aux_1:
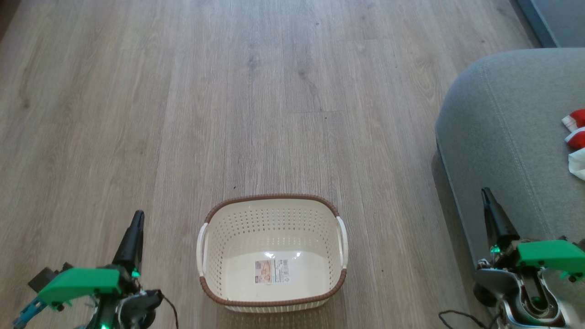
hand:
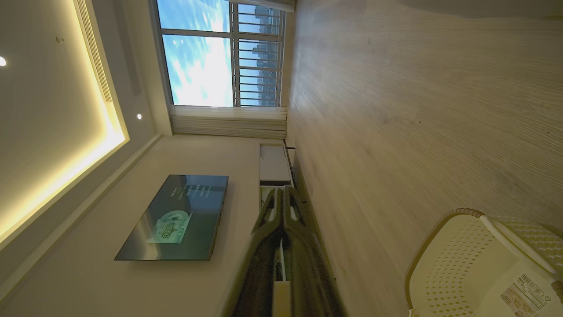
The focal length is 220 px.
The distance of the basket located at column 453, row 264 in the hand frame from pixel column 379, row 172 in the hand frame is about 0.49 m.
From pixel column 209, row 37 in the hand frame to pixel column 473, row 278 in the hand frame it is 4.33 m.
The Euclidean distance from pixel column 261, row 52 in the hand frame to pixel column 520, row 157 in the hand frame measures 3.95 m.
